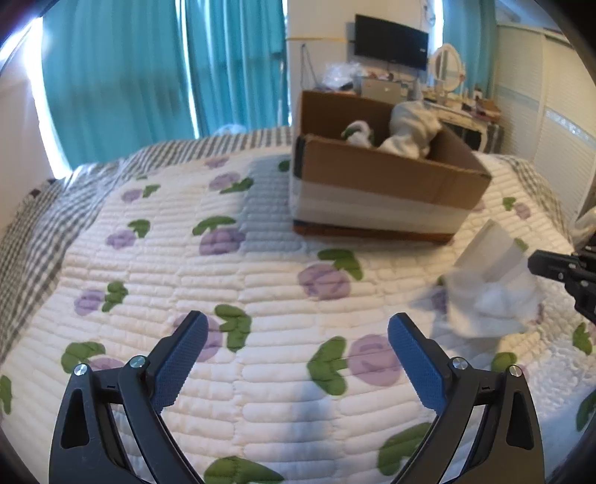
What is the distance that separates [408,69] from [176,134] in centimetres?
213.6

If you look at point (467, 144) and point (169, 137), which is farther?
point (467, 144)

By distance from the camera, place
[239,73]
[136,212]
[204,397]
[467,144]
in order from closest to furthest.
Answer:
1. [204,397]
2. [136,212]
3. [239,73]
4. [467,144]

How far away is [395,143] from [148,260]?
1.098 ft

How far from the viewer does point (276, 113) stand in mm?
1870

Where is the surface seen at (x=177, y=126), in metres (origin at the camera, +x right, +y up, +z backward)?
(-0.972, 1.016, -1.489)

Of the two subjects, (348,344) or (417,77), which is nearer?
(348,344)

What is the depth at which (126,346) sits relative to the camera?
0.14 metres

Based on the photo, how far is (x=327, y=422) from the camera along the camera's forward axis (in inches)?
4.73

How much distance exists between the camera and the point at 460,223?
0.23 m

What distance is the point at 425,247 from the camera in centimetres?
24.9

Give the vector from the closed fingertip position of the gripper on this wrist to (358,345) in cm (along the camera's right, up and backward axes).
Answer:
(4.8, -3.8, -3.2)

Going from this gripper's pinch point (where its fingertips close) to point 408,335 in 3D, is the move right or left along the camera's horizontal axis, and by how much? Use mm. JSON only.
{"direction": "right", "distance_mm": 49}

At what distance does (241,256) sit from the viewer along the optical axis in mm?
226

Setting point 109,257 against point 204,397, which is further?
point 109,257

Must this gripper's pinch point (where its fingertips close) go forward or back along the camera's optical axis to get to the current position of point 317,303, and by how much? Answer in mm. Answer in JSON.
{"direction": "forward", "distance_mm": 63}

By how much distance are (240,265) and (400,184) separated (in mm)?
167

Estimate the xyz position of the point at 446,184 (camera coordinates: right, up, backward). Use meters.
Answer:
(0.144, 0.064, -0.182)

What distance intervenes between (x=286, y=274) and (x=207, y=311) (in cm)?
7.9

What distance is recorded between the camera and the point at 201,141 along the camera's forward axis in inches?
17.24

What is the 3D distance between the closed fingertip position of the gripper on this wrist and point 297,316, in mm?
57

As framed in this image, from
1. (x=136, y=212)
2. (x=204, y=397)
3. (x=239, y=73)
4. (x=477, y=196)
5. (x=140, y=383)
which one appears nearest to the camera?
(x=140, y=383)

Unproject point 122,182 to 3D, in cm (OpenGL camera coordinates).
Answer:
(-33.1, 13.0, -33.1)

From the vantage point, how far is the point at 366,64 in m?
1.45

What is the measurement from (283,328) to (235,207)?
165mm

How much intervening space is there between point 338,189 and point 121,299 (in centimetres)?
23.3

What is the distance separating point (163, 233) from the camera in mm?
245
